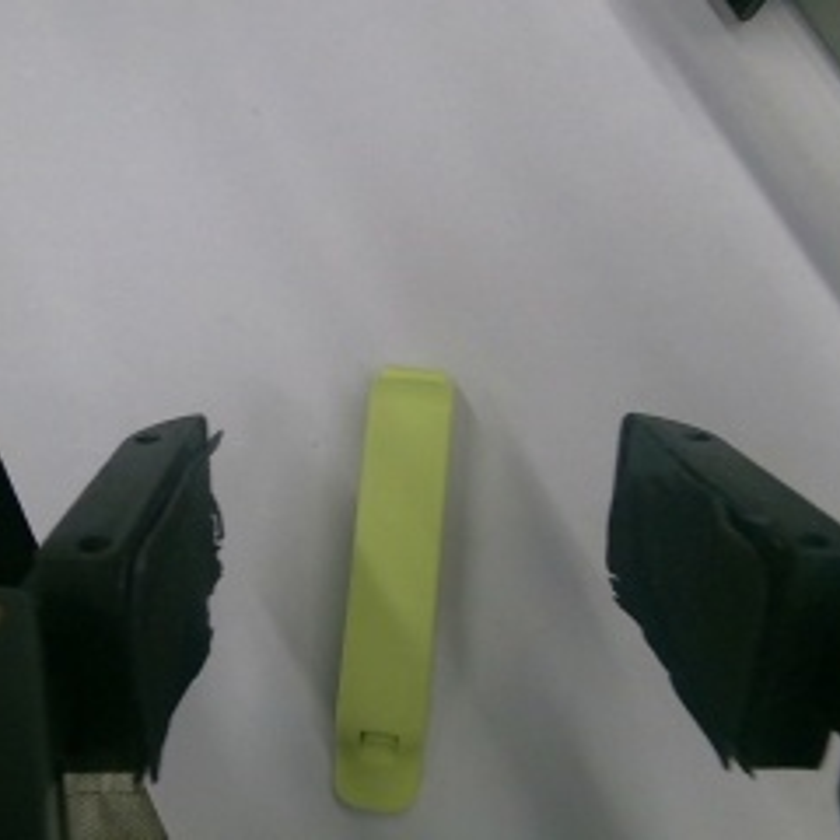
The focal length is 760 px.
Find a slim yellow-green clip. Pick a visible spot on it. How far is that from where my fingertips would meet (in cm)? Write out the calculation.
Where the fingertips would meet: at (405, 464), depth ≈ 11.2 cm
Slim yellow-green clip: at (411, 411), depth ≈ 11.7 cm
Ahead = object depth - fingertip depth = 11.7 - 11.2 = 0.5 cm
Right of the fingertips ≈ 0.1 cm
Down from the fingertips ≈ -0.8 cm
Straight-line distance = √(ahead² + right² + down²) = √(0.5² + 0.1² + (-0.8)²) = 0.9 cm
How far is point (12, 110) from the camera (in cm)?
14.0
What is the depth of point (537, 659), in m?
0.12
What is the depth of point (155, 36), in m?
0.14
